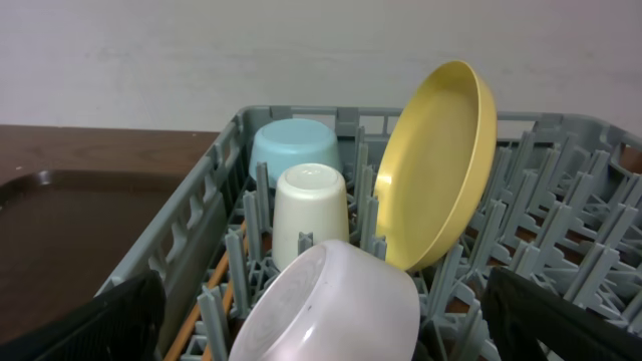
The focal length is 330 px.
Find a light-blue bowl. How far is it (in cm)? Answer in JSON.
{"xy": [295, 141], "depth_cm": 36.5}
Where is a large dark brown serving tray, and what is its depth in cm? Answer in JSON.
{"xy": [76, 214], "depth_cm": 40.2}
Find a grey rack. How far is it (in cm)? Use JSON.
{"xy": [556, 222], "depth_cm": 28.3}
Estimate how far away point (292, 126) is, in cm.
40.2
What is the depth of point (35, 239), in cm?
36.2
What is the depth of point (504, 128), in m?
0.48
